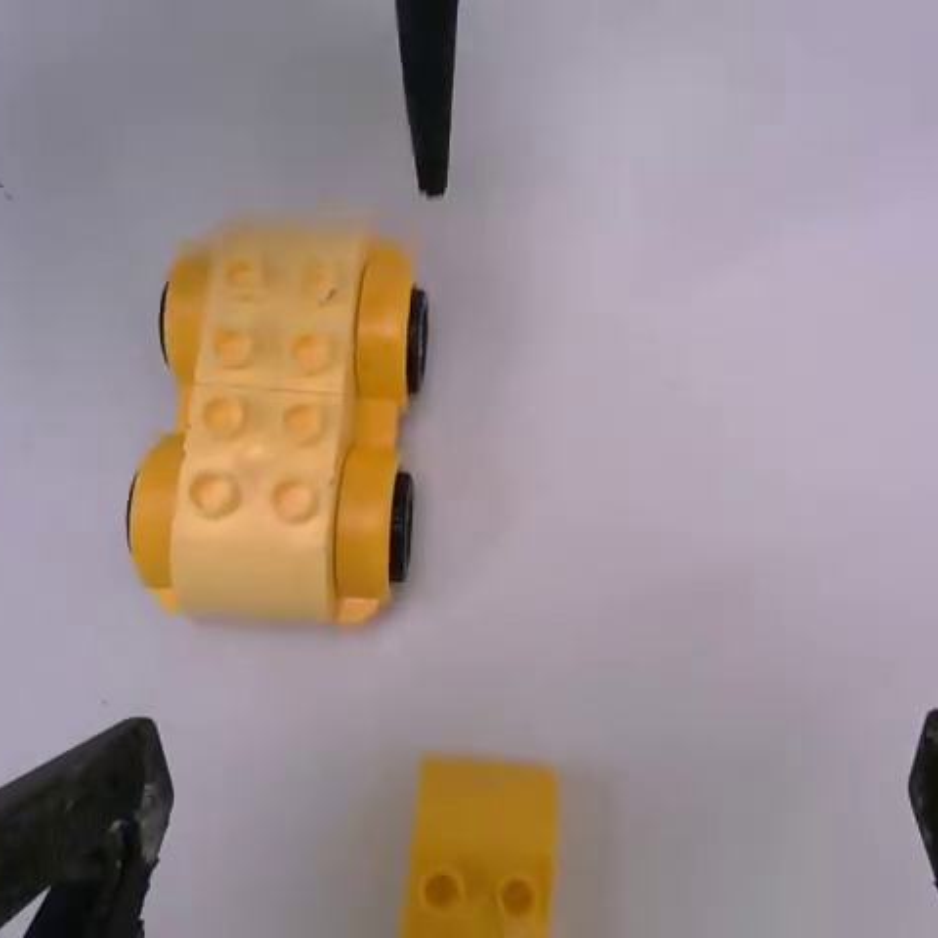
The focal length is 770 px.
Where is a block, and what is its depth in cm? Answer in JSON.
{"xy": [479, 841], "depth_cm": 16.3}
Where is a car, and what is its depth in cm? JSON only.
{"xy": [264, 419], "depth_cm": 16.1}
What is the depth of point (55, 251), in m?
0.204
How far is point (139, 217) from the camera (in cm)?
20.8
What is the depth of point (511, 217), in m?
0.221
